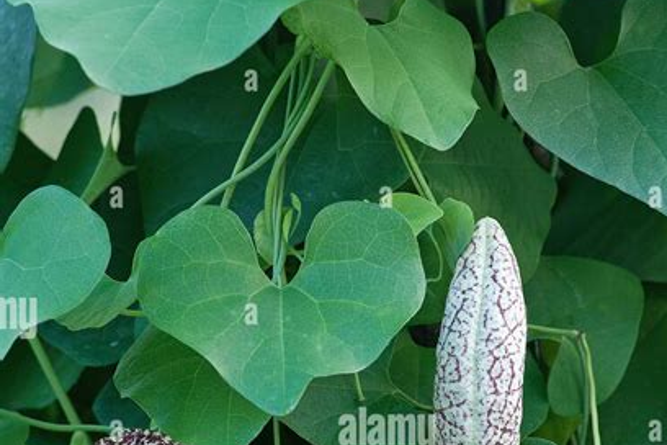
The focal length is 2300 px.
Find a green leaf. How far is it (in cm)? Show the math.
Position in the image: (286, 316)
Endpoints: (143, 303), (420, 290)
Size in pixels = sqrt((420 - 143)**2 + (303 - 290)**2) = 277 px
Actual size ~ 6.7 cm
Depth = focal length * actual size / size in pixels = 2300 * 6.7 / 277 = 55.6 cm
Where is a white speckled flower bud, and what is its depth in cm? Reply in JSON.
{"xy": [483, 372], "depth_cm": 55.1}
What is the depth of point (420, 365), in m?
0.636
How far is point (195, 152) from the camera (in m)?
0.655
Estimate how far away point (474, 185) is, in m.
0.640
